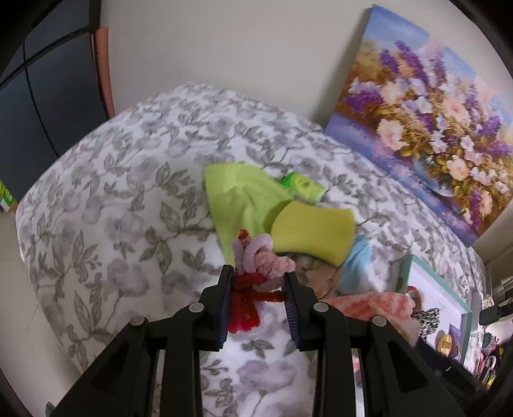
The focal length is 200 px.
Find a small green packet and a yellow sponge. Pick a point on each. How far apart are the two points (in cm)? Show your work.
Small green packet: at (298, 184), depth: about 29.5 cm
Yellow sponge: at (319, 232), depth: about 21.6 cm
Difference across the image: about 6.9 cm
Depth difference = 29.5 - 21.6 = 7.9 cm
Total distance = sqrt(difference across the image^2 + depth difference^2) = sqrt(6.9^2 + 7.9^2) = 10.5 cm
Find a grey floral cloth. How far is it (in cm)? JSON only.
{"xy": [116, 235], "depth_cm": 23.3}
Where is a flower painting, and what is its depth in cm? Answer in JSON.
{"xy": [405, 114], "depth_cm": 30.0}
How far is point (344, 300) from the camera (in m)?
0.179
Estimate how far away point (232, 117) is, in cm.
42.5
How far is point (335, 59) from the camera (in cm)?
33.7
